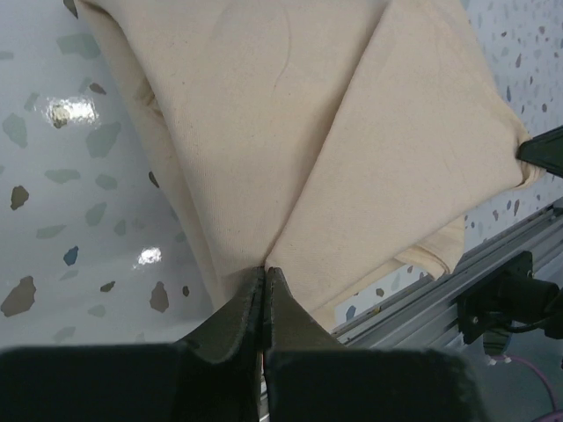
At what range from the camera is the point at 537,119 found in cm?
52.5

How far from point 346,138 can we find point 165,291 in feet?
0.499

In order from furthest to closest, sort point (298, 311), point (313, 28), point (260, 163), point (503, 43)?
point (503, 43), point (313, 28), point (260, 163), point (298, 311)

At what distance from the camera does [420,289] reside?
39.4 centimetres

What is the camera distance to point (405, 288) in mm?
378

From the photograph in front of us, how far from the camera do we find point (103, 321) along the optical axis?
0.208 m

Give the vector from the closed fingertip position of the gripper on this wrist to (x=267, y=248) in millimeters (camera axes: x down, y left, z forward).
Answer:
(-8, 1, 16)

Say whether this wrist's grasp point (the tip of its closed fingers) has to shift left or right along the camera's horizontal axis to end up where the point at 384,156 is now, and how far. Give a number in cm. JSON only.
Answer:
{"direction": "right", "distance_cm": 6.5}

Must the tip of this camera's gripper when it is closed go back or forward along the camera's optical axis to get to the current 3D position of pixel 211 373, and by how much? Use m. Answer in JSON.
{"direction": "back", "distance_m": 0.105}

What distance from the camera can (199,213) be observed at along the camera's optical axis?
0.160 m

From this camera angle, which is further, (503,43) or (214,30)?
(503,43)

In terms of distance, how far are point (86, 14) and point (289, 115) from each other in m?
0.120

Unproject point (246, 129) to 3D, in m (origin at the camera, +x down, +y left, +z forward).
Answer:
(-0.043, 0.020, 0.174)

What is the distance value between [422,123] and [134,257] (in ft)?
0.662

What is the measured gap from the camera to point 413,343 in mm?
392

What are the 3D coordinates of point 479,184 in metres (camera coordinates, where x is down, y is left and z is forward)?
(-0.021, -0.136, 0.240)

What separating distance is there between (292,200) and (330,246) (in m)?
0.031

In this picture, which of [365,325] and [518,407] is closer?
[365,325]

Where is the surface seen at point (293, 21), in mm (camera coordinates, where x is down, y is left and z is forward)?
(-113, -4, 199)

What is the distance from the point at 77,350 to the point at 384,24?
9.37 inches

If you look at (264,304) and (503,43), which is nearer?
(264,304)

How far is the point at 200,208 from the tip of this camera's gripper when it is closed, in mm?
43

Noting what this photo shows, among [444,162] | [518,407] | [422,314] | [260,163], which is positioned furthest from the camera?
[518,407]

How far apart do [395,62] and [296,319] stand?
0.187m

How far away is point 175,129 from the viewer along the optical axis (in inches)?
6.27

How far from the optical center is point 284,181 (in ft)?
0.577

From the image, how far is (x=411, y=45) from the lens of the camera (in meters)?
0.220
